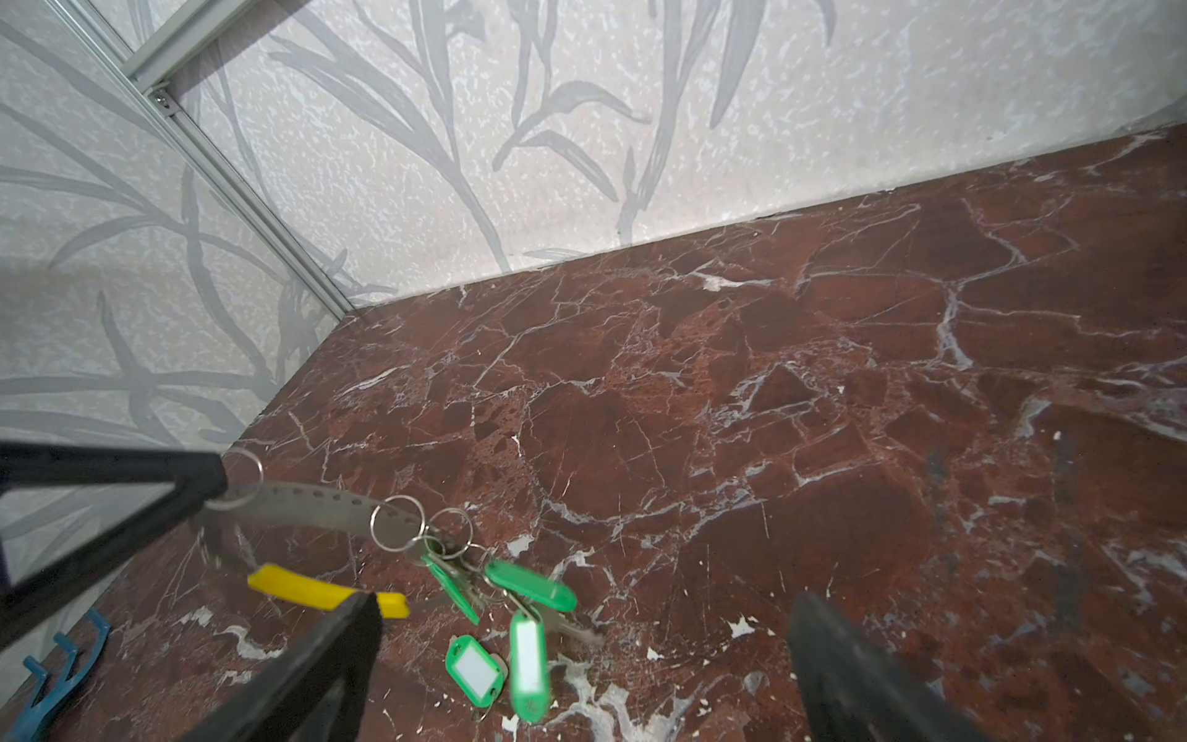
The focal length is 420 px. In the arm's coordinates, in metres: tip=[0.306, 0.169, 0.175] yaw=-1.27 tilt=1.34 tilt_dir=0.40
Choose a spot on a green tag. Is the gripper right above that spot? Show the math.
Green tag: at (472, 666)
Spot straight below the gripper: below the picture
Error right in the picture ≈ -0.138 m
Error up in the picture ≈ 0.048 m
Picture right, in the arm's axes = (cos(yaw), sin(yaw)) = (cos(-1.27), sin(-1.27)) = (0.296, -0.955)
Picture up, in the arm's axes = (-sin(yaw), cos(yaw)) = (0.955, 0.296)
Move = error right · picture right + error up · picture up = -0.138 · (0.296, -0.955) + 0.048 · (0.955, 0.296) = (0.005, 0.146) m
Goal = tip + move = (0.306, 0.169) + (0.005, 0.146) = (0.311, 0.315) m
Length of the move = √(0.005² + 0.146²) = 0.146 m
Lined up (within 0.02 m)? 0.146 ≥ 0.02, so no
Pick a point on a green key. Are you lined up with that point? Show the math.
Green key: at (463, 604)
Spot straight below the gripper: below the picture
Error right in the picture ≈ -0.130 m
Error up in the picture ≈ 0.071 m
Picture right, in the arm's axes = (cos(yaw), sin(yaw)) = (cos(-1.27), sin(-1.27)) = (0.296, -0.955)
Picture up, in the arm's axes = (-sin(yaw), cos(yaw)) = (0.955, 0.296)
Move = error right · picture right + error up · picture up = -0.130 · (0.296, -0.955) + 0.071 · (0.955, 0.296) = (0.029, 0.145) m
Goal = tip + move = (0.306, 0.169) + (0.029, 0.145) = (0.335, 0.314) m
Length of the move = √(0.029² + 0.145²) = 0.148 m
Lined up (within 0.02 m)? 0.148 ≥ 0.02, so no
